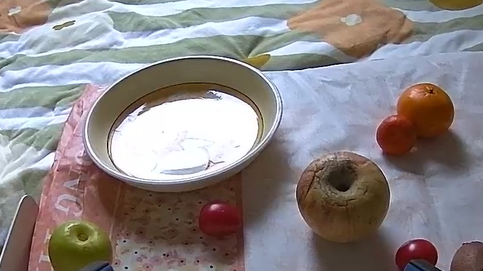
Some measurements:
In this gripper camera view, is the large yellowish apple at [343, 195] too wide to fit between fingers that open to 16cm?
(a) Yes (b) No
b
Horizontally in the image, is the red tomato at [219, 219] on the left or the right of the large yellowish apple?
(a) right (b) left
b
